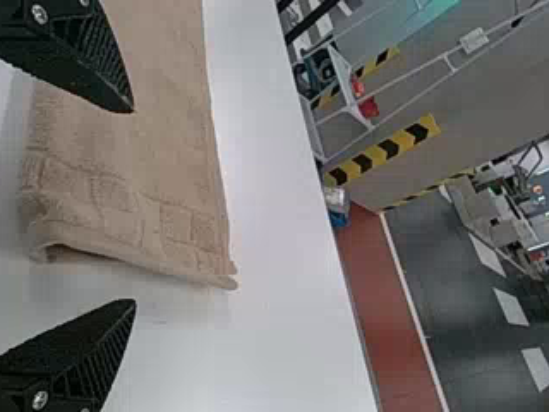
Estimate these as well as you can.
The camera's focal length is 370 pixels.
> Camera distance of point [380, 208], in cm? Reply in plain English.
In this image, the depth of point [380, 208] is roughly 295.1 cm.
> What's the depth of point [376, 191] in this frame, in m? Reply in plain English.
The range from the camera to point [376, 191] is 2.688 m.
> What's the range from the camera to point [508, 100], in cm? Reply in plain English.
The distance between the lens and point [508, 100] is 199.3 cm.
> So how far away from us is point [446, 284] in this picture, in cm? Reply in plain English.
Point [446, 284] appears at a camera distance of 385.6 cm.
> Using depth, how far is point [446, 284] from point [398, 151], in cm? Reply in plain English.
Measured point to point, point [446, 284] and point [398, 151] are 224.3 cm apart.
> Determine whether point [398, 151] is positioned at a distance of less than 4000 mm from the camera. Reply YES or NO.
YES
